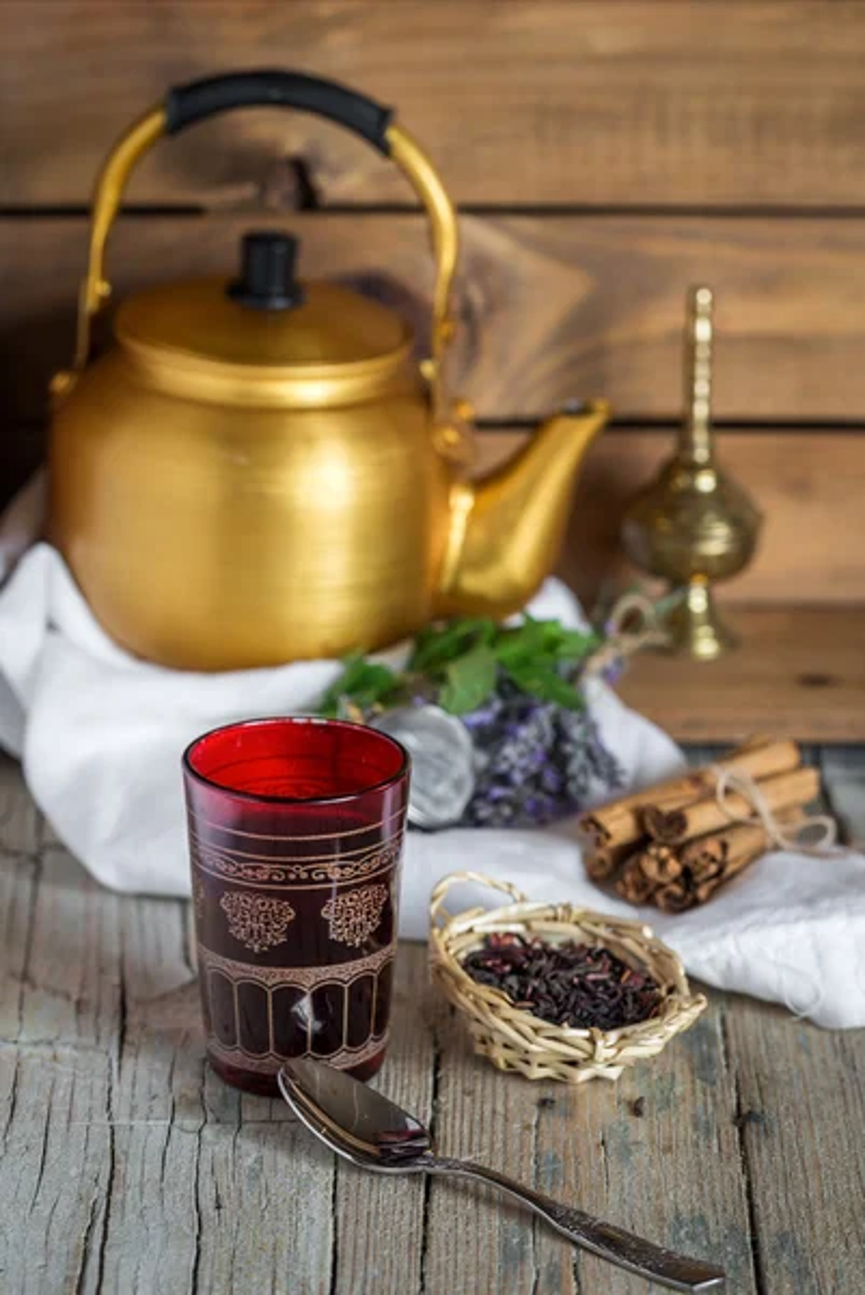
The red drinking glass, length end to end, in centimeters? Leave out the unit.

10.1

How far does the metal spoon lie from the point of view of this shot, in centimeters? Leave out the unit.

74.8

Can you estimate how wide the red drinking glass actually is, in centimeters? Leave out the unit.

5.4

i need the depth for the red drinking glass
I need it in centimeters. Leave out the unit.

75.5

